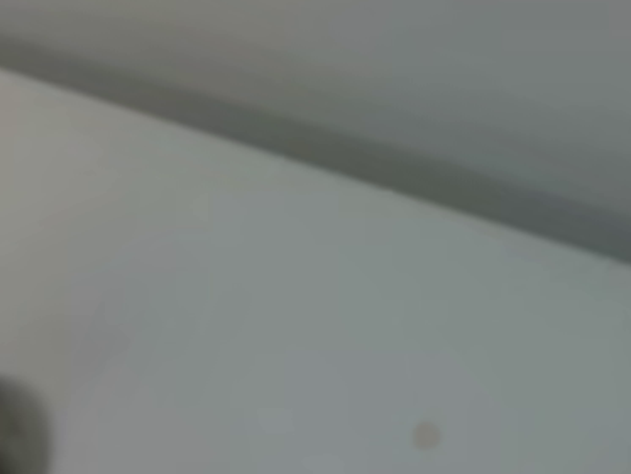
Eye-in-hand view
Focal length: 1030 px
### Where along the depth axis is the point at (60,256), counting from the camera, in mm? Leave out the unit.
451

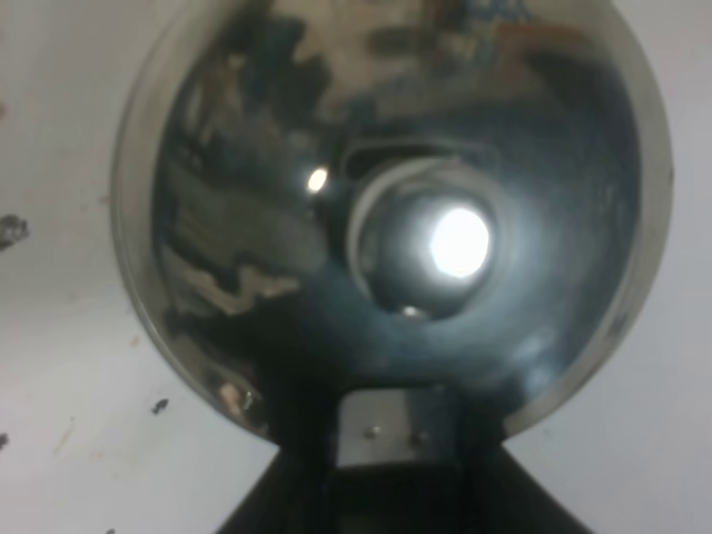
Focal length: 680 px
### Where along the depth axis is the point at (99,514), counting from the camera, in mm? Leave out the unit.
288

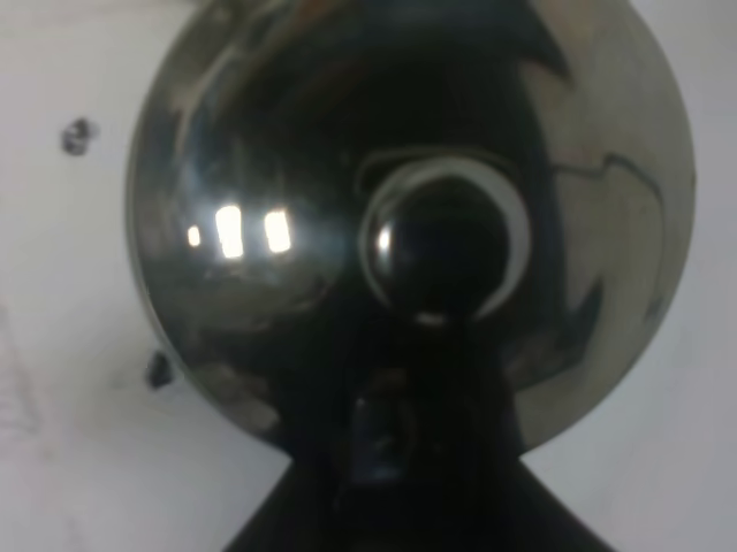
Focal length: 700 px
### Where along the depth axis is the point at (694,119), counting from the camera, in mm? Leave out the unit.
330

